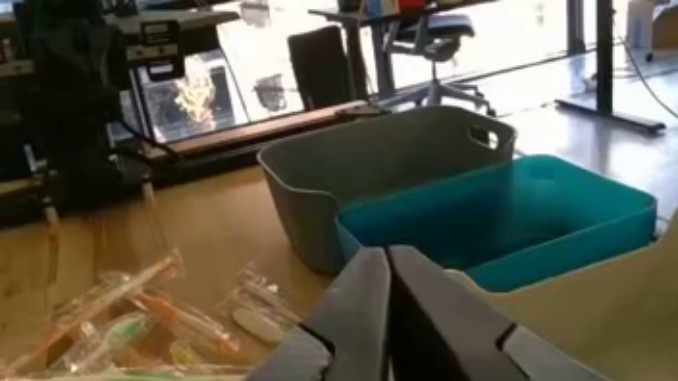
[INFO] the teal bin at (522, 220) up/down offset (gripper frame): 0.16 m down
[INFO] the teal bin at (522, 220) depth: 0.49 m
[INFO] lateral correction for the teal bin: 0.14 m right
